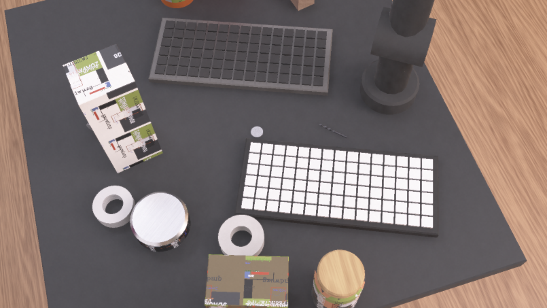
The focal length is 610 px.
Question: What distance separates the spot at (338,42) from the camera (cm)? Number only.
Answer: 106.8

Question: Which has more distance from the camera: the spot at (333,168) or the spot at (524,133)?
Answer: spot at (524,133)

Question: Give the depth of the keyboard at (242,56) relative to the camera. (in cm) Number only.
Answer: 103.7

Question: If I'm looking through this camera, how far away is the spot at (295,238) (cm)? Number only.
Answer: 90.7

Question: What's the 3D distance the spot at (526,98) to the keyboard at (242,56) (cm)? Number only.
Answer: 110.4

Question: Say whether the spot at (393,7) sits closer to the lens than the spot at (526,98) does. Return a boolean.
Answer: True

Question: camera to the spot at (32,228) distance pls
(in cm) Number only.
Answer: 164.4

